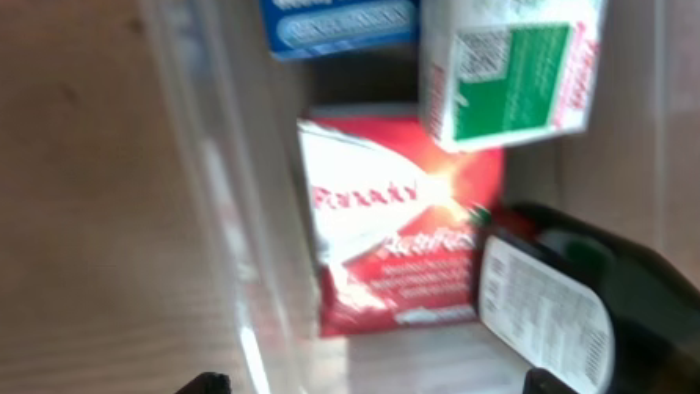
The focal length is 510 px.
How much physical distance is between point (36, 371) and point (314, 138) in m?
0.179

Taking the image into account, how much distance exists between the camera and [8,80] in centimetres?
20.5

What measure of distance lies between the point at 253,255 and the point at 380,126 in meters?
0.089

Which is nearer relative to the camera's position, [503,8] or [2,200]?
[503,8]

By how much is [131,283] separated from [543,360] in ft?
0.569

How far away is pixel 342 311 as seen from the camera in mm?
194

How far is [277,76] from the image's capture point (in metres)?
0.207

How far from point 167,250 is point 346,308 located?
8.6 cm

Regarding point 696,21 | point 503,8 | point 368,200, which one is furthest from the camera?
point 696,21

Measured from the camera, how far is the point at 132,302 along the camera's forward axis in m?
0.229

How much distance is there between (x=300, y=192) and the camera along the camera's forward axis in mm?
219

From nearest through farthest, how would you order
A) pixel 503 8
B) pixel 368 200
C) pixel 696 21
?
pixel 503 8
pixel 368 200
pixel 696 21

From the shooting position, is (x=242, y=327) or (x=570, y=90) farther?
(x=242, y=327)

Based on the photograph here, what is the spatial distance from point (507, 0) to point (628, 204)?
0.131 m

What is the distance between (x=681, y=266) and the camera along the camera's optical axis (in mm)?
233

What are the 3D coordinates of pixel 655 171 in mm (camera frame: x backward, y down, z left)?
(-221, -11, -135)

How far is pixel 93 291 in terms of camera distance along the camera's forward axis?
227 mm

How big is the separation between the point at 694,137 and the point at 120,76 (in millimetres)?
243

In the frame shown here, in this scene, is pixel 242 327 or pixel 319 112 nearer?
pixel 319 112

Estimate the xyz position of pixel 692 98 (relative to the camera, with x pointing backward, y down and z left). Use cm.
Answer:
(-21.4, -4.2, -14.6)

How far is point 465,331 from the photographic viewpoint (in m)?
0.223

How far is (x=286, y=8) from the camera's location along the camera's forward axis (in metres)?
0.173

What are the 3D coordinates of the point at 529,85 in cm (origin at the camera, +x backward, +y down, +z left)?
(-15.3, -3.4, -5.4)
